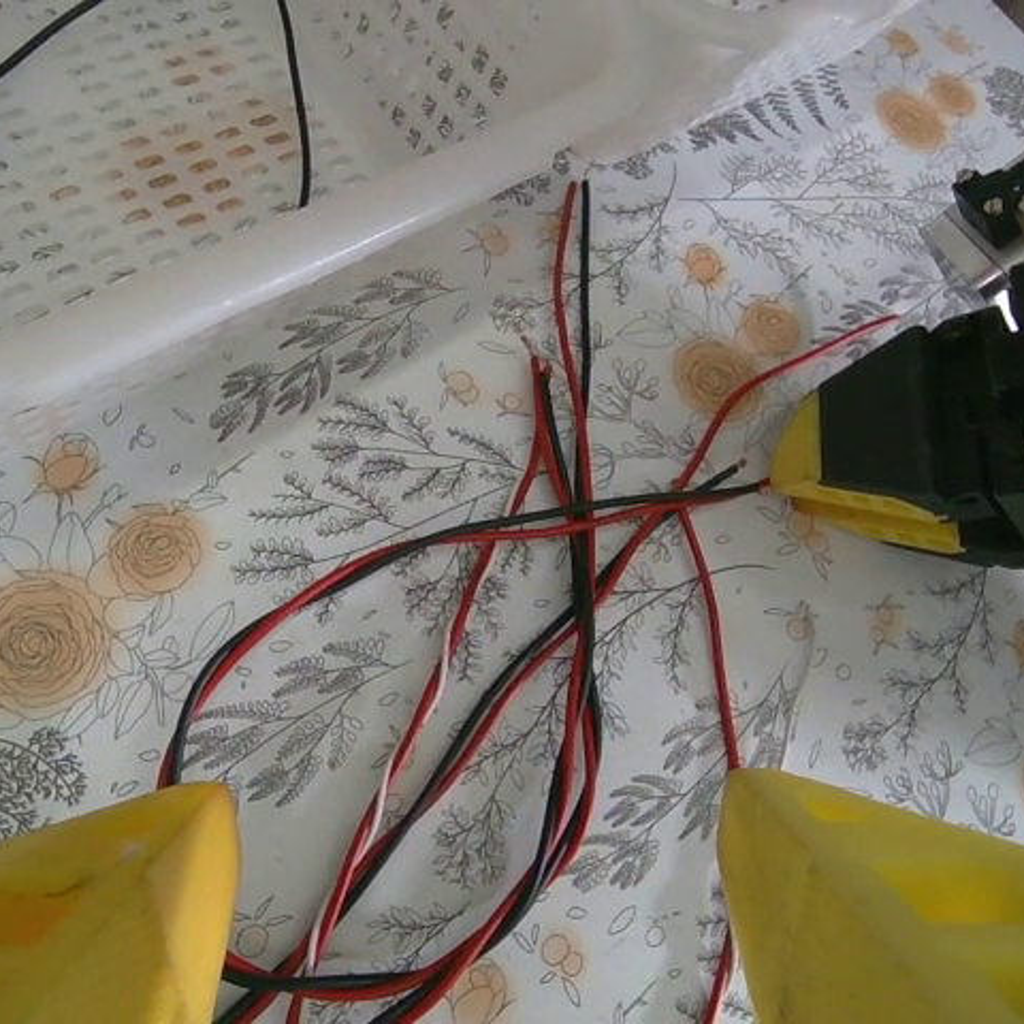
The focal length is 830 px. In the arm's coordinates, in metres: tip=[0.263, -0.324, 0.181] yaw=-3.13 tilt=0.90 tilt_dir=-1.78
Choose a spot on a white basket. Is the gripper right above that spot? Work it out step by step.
White basket: at (131, 161)
Going straight down, the gripper lands at: (331, 855)
Gap right in the image ≈ -0.085 m
Gap up in the image ≈ 0.229 m
Image right, in the arm's axes = (cos(yaw), sin(yaw)) = (cos(-3.13), sin(-3.13)) = (-1.000, -0.012)
Image up, in the arm's axes = (-sin(yaw), cos(yaw)) = (0.012, -1.000)
Move = gap right × image right + gap up × image up = -0.085 × (-1.000, -0.012) + 0.229 × (0.012, -1.000) = (0.088, -0.228) m
Target = tip + move = (0.263, -0.324) + (0.088, -0.228) = (0.351, -0.552) m
Distance to move = √(0.088² + (-0.228)²) = 0.244 m
Lined up (within 0.02 m)? 0.244 ≥ 0.02, so no
